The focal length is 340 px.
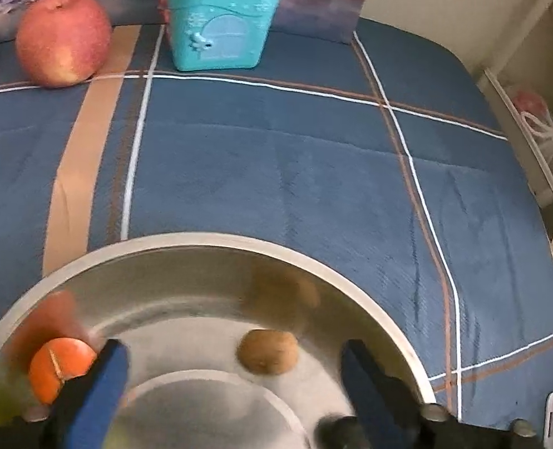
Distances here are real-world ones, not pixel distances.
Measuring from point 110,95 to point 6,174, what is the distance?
8.8 centimetres

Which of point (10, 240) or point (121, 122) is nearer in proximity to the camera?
point (10, 240)

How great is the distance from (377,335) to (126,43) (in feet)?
0.93

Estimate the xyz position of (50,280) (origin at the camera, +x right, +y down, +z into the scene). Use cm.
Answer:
(-9.4, 2.2, 12.0)

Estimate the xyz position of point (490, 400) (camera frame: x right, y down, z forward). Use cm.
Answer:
(15.1, 11.3, 17.6)

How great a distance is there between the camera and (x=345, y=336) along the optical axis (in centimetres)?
15.8

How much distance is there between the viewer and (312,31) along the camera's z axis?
11.54 inches

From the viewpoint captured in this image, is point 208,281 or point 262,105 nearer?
point 208,281

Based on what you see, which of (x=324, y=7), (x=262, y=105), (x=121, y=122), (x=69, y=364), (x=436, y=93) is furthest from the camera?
(x=436, y=93)

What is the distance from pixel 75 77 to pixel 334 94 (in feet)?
0.64

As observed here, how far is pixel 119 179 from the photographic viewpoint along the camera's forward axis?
6.81 inches

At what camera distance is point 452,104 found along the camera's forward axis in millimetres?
314

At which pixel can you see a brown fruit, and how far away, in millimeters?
(268, 350), 145 millimeters

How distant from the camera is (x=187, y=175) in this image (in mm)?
185

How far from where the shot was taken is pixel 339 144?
23.2 cm

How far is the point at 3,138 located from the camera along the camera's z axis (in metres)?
0.17

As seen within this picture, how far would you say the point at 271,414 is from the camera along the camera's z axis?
14.8cm

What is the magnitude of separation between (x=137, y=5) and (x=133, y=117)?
139 mm
